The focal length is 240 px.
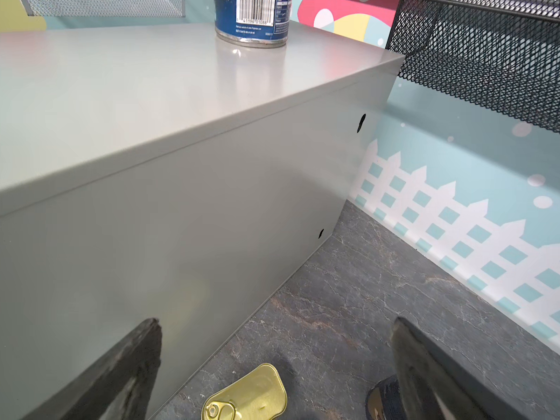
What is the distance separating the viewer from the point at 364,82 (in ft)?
0.82

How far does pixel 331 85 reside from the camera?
0.675ft

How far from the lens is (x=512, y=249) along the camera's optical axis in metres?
0.46

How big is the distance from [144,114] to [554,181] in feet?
1.89

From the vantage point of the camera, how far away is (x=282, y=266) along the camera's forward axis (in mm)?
386

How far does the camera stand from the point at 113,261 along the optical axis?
0.13 meters

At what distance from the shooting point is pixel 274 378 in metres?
0.32

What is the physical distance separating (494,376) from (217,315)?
18.12 inches

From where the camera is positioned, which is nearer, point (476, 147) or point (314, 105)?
point (314, 105)

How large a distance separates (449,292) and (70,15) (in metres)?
0.83

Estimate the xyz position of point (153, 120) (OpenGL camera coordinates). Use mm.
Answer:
(-67, 44, -122)

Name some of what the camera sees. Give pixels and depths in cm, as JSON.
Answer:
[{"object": "dark can", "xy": [381, 400], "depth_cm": 31.1}, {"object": "gold tin", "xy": [247, 396], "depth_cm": 29.9}, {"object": "counter", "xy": [127, 91], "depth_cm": 14.1}]

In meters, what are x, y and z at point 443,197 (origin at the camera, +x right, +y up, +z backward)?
(0.348, 0.027, -0.508)

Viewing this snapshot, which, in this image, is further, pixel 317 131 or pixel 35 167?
pixel 317 131

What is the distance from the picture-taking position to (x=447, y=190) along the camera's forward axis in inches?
19.59

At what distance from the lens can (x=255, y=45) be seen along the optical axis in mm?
245

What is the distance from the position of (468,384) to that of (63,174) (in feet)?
0.49

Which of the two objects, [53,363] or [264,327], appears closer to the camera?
[53,363]
